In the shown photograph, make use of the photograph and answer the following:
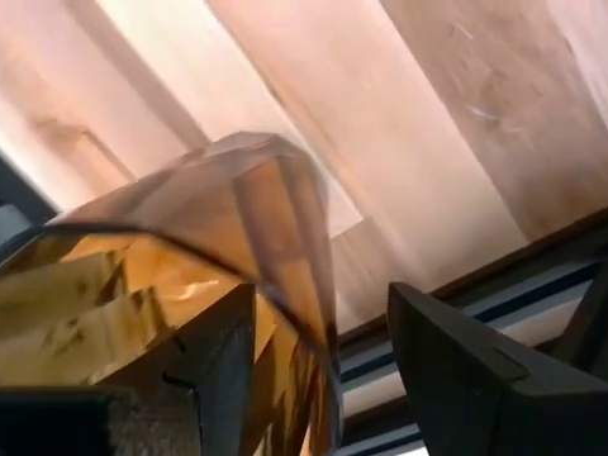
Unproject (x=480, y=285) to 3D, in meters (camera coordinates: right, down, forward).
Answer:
(0.081, 0.026, 0.191)

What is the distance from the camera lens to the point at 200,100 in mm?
176

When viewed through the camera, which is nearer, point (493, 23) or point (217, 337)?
point (217, 337)

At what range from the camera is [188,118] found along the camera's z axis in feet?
0.590

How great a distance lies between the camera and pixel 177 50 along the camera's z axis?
0.546ft

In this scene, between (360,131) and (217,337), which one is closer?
(217,337)

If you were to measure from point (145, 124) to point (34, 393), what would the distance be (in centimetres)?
16.9

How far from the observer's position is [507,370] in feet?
0.209

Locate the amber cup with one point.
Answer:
(155, 291)

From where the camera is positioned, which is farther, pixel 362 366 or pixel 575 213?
pixel 362 366

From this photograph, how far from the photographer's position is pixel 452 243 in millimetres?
192

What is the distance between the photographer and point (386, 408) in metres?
0.232

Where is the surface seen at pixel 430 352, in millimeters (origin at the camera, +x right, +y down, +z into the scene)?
(25, 25, 82)

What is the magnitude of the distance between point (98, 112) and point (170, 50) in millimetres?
47

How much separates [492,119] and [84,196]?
0.634ft

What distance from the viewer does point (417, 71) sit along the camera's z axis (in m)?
0.160

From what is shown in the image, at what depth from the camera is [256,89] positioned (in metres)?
0.170

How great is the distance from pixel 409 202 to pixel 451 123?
37 millimetres
